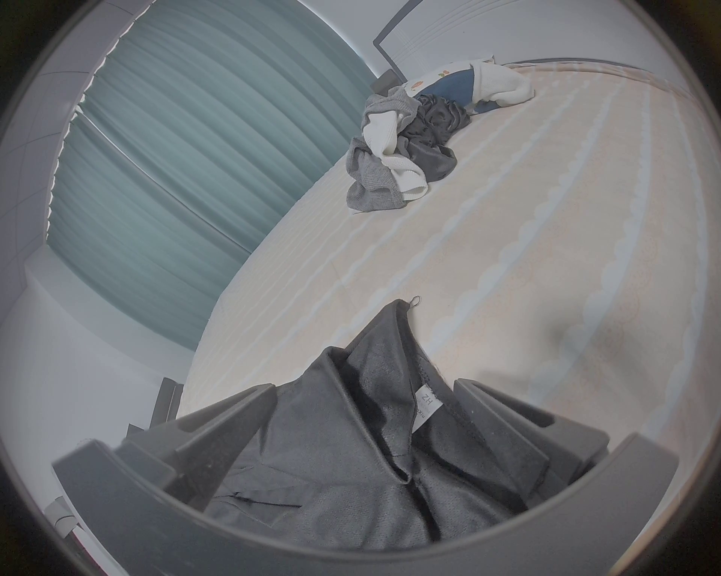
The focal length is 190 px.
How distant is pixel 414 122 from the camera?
0.242m

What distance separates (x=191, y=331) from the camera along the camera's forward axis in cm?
175.9

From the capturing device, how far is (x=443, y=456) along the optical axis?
9.1cm

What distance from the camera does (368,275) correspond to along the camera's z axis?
0.239m

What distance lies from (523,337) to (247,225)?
1.732 metres

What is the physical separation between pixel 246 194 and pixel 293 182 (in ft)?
1.224

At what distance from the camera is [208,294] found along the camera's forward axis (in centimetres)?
161.2

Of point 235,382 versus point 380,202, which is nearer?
point 380,202

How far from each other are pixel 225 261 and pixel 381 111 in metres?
1.758

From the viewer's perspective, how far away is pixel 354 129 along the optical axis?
1208 mm

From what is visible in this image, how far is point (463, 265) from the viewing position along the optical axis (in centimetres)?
15.8

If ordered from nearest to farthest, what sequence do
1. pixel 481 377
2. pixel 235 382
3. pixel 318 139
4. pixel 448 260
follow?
pixel 481 377
pixel 448 260
pixel 235 382
pixel 318 139

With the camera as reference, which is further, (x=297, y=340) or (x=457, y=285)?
(x=297, y=340)

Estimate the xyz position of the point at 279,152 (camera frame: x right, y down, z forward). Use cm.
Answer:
(-58.0, -98.0, 116.3)

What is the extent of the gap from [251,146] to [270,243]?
87.4 cm

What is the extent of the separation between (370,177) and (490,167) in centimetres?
17.3

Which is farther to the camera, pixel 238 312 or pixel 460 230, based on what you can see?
pixel 238 312

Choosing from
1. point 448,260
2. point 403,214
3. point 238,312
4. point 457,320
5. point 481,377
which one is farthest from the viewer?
point 238,312

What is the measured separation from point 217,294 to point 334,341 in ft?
6.497

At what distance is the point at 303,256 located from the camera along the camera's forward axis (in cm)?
43.3

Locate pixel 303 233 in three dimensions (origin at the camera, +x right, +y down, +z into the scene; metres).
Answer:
(-0.168, -0.162, 0.552)

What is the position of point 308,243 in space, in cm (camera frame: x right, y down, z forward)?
(-12.6, -10.8, 46.1)

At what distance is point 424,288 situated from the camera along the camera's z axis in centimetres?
17.5
